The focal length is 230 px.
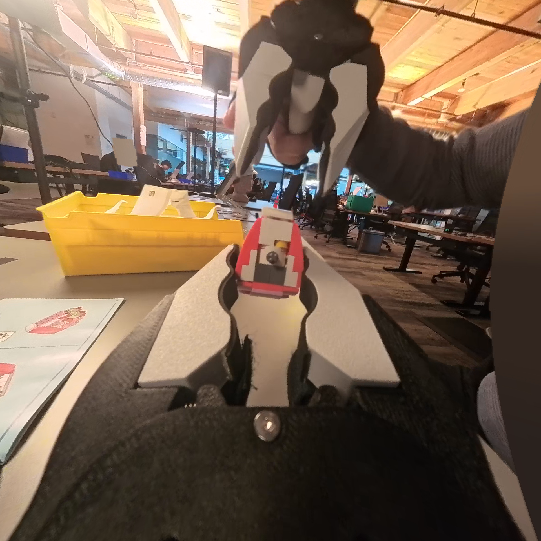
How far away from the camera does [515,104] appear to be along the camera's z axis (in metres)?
4.51

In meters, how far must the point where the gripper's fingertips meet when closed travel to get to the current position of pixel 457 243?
2.91

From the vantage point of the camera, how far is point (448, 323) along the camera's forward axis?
1890mm

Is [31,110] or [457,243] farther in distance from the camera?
[457,243]

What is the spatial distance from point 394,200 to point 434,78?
6.07m

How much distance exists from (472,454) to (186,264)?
0.41 m

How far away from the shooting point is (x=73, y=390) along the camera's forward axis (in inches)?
6.78

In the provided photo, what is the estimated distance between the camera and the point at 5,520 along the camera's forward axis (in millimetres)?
106

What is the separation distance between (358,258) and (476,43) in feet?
12.55

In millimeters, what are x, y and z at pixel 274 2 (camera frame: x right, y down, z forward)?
(57, -3979, 3376)

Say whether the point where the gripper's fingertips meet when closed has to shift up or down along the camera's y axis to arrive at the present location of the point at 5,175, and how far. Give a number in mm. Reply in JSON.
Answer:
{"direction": "up", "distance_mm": 660}

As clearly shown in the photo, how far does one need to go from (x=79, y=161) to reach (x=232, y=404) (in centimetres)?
627.6

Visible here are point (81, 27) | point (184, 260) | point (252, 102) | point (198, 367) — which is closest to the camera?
point (198, 367)

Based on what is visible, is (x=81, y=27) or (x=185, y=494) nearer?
(x=185, y=494)

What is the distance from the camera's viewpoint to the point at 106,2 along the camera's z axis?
3.75 m

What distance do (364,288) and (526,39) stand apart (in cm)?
413.0

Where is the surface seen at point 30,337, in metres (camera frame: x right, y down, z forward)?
(-0.228, 0.064, 0.216)

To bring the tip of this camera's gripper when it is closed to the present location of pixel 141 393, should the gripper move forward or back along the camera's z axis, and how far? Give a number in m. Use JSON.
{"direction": "back", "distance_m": 0.092}

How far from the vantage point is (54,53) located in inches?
171.59

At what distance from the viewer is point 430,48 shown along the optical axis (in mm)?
3769

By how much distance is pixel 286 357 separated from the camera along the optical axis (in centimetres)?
24.1

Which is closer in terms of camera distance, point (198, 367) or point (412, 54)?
point (198, 367)

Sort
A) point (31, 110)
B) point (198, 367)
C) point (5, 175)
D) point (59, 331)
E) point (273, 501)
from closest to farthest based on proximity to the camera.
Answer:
point (273, 501) < point (198, 367) < point (59, 331) < point (31, 110) < point (5, 175)

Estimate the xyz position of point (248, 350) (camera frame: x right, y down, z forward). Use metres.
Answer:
(-0.024, 0.085, 0.242)

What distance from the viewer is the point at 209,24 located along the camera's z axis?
3.90m

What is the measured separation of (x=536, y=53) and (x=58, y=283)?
244.75 inches

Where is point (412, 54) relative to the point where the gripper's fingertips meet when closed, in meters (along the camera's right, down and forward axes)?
(2.459, -3.734, 3.783)
